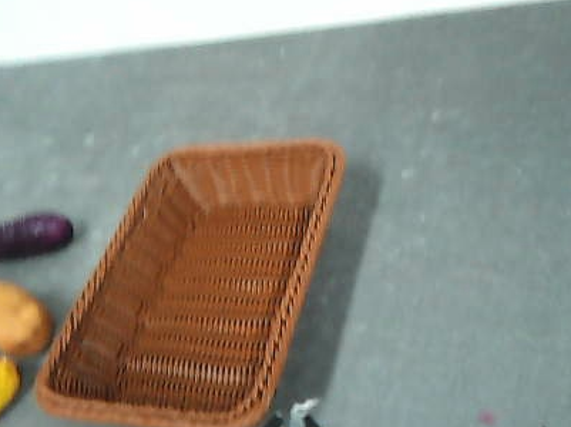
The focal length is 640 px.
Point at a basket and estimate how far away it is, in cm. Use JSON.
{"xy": [171, 342], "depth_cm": 54.9}
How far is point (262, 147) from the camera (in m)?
0.575
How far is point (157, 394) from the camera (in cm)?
52.1
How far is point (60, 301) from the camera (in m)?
0.622
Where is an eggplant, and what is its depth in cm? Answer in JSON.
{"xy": [36, 234], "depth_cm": 64.9}
